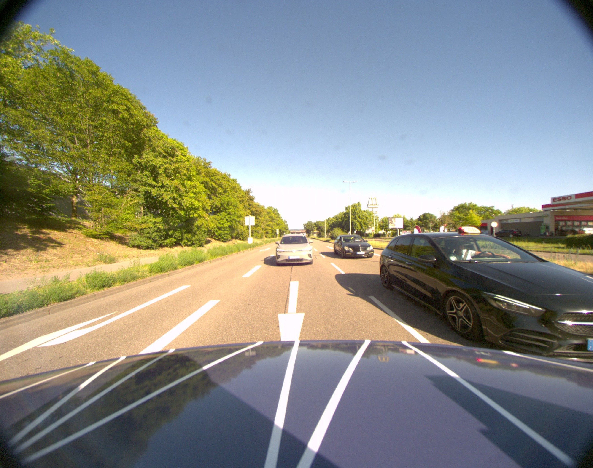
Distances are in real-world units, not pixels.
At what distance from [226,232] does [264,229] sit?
38.1 m

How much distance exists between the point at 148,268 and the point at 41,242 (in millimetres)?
5860

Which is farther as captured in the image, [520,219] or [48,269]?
[520,219]

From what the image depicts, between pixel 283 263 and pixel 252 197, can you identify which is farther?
pixel 252 197

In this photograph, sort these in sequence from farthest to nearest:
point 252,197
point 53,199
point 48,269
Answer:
point 252,197 > point 53,199 > point 48,269

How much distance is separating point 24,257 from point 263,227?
5802 cm

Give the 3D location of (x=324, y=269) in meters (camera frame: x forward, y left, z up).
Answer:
(9.91, -1.26, -1.57)

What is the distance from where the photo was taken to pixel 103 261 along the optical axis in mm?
10447

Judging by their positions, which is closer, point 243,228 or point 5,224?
point 5,224

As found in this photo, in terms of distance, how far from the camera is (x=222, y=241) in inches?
1185

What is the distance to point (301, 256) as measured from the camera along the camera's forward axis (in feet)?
34.1

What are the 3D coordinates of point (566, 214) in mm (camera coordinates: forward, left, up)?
(34292, -44313, 3570)

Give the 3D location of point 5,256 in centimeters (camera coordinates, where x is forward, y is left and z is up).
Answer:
(830, 1163, -81)

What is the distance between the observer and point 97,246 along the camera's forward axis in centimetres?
1240

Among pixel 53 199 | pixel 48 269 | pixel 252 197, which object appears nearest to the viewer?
pixel 48 269

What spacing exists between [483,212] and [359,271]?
261 feet

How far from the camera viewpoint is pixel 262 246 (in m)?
30.4

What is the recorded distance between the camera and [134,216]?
16.7 m

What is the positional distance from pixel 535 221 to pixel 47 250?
197 feet

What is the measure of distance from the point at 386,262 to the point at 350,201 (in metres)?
30.2

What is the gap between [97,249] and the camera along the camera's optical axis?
1199cm

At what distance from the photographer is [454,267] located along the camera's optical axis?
4.44 metres

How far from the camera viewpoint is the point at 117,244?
13.8 meters
